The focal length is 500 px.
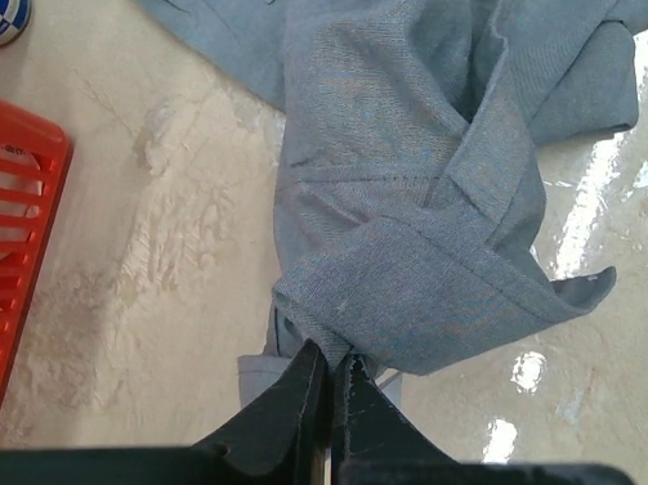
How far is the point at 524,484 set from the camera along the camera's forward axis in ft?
0.102

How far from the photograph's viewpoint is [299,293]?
12.6 centimetres

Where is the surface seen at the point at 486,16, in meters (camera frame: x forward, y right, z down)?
(0.225, 0.073, -0.102)

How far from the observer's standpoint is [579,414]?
257 mm

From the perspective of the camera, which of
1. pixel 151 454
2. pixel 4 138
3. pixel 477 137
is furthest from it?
pixel 4 138

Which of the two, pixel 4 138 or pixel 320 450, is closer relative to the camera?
pixel 320 450

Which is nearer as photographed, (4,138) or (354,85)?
(354,85)

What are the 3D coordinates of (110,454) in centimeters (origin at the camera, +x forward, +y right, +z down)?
(3.4, -1.4, 1.4)

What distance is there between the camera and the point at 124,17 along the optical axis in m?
0.311

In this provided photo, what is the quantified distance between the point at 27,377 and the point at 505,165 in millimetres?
325

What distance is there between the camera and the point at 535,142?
9.47 inches

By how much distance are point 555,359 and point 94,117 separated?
30.3 cm

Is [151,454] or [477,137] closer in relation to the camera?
[151,454]

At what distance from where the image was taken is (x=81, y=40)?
31.8 centimetres

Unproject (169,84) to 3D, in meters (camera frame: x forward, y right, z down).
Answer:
(0.306, -0.090, -0.093)

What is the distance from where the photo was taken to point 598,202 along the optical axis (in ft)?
0.834

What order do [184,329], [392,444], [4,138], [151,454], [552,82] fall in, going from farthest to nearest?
[184,329] → [4,138] → [552,82] → [392,444] → [151,454]

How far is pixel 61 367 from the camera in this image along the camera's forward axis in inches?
12.78

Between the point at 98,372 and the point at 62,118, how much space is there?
6.21 inches

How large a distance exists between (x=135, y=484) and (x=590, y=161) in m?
0.276

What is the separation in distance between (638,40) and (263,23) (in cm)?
20.1

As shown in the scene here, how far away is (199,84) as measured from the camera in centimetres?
30.2

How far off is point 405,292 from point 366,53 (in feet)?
0.277
